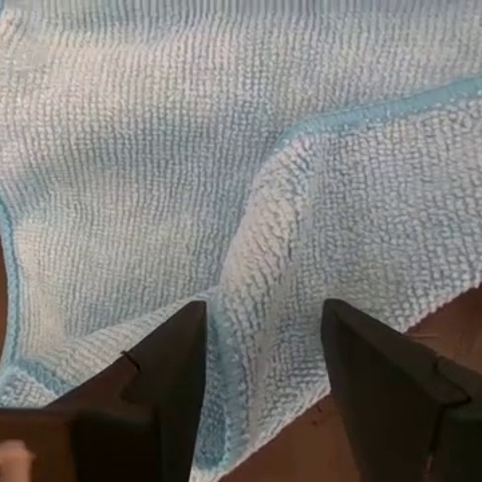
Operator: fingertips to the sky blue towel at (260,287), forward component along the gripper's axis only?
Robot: 0.5 centimetres ahead.
